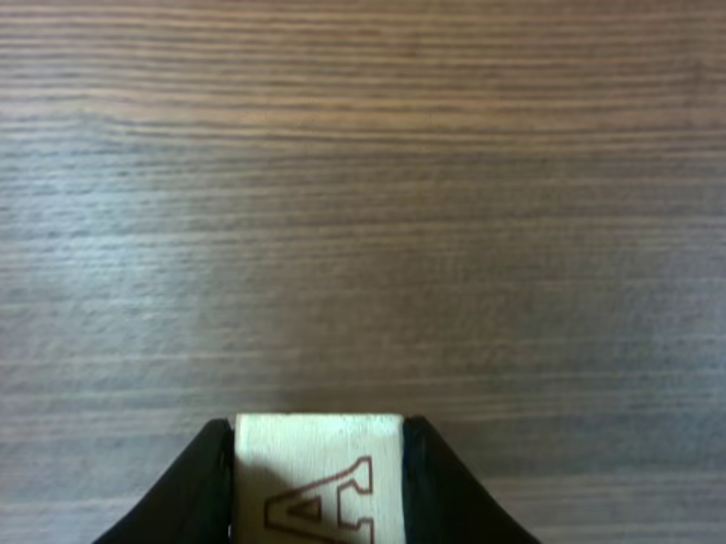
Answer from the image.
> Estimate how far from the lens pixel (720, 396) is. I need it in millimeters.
about 134 mm
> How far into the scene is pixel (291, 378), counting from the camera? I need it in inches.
about 4.9 in
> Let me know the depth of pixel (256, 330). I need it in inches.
about 4.9 in
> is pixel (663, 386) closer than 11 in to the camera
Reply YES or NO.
YES
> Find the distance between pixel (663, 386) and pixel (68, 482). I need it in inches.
about 6.1 in
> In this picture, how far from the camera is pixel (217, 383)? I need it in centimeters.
about 12.2 cm
